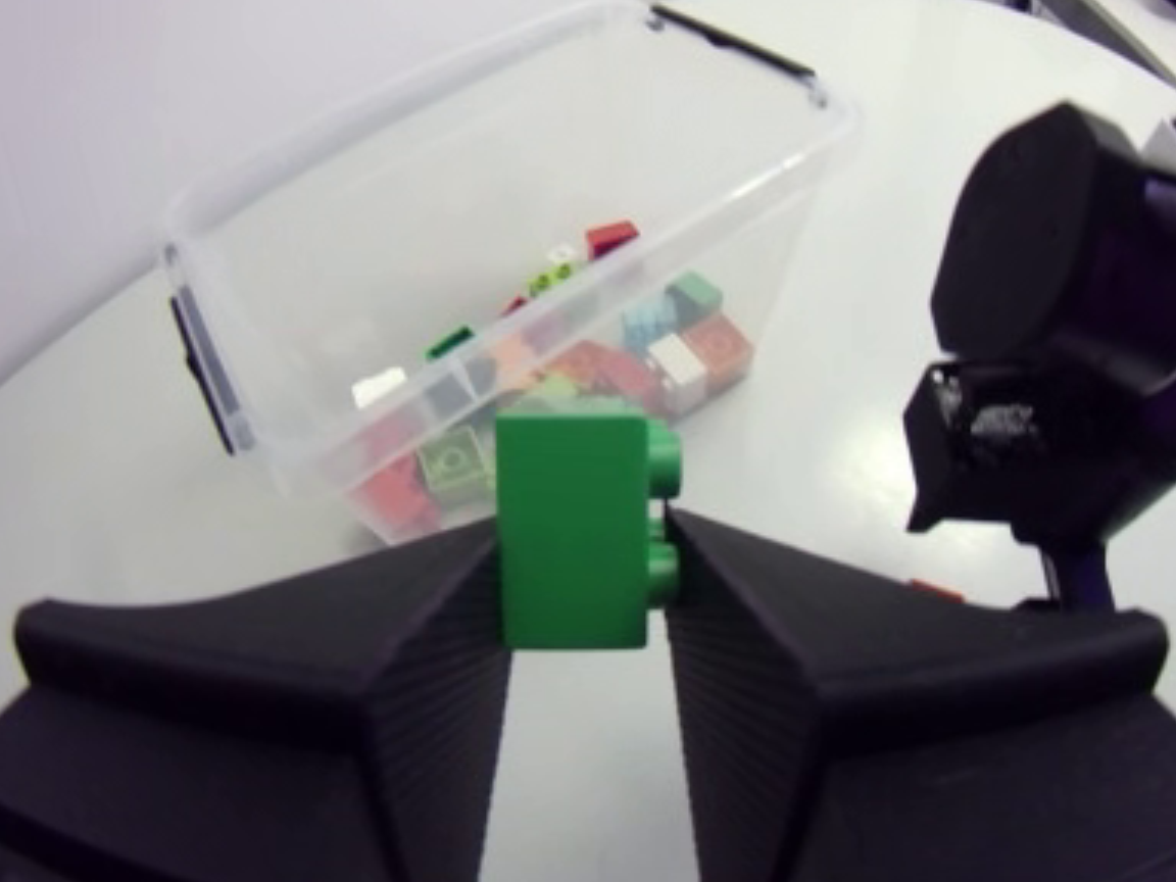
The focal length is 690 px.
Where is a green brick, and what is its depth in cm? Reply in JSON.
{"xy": [589, 457], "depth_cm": 9.3}
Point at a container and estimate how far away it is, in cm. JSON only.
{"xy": [362, 246], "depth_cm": 35.1}
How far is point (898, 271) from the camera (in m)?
0.454
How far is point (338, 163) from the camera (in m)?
0.321
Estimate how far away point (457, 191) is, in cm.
37.5
